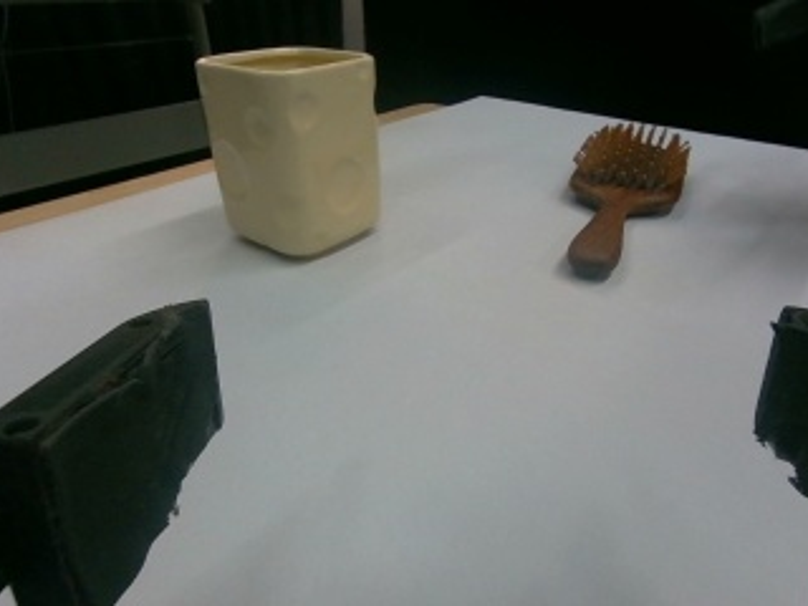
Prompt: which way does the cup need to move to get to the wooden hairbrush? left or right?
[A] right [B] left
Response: [A] right

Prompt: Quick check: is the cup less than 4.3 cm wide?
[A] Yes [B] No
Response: [B] No

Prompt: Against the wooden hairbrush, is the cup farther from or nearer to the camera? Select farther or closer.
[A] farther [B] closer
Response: [B] closer

